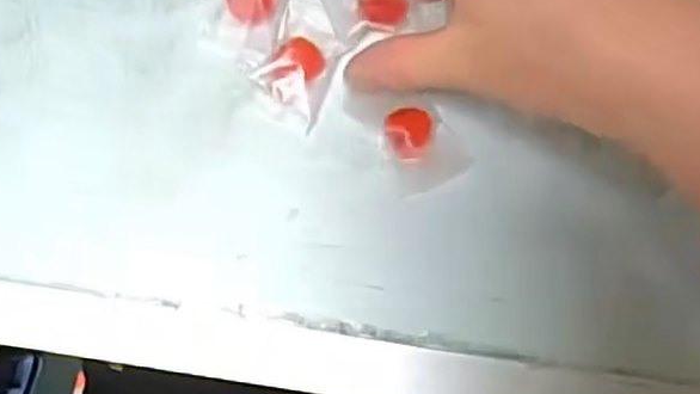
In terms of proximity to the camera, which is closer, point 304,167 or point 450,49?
point 450,49

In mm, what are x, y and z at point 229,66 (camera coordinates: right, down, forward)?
(-50, -54, 356)

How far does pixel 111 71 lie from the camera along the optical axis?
1.168ft

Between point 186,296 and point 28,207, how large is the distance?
0.075m

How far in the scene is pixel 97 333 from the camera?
33.0 centimetres

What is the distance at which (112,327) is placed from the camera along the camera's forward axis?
332 millimetres

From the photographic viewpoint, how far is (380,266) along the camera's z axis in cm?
34.7

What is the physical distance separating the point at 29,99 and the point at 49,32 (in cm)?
3.0

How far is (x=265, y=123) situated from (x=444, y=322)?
10.9 centimetres

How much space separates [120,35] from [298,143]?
8.9 centimetres

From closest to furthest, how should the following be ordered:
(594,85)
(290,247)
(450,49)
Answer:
(594,85), (450,49), (290,247)

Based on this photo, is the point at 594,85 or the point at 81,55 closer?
the point at 594,85

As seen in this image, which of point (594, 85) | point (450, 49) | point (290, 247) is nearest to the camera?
point (594, 85)

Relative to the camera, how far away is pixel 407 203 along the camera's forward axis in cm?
34.9

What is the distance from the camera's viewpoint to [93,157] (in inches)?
13.72

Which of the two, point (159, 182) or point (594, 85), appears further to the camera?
point (159, 182)

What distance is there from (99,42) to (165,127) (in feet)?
0.151

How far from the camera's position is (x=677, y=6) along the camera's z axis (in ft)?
0.875

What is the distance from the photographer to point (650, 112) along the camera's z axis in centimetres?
26.2

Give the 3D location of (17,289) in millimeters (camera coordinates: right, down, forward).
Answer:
(-135, 37, 339)

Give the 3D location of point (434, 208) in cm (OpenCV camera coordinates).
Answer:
(3.4, 0.5, 34.8)

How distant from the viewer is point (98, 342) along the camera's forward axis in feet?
1.078
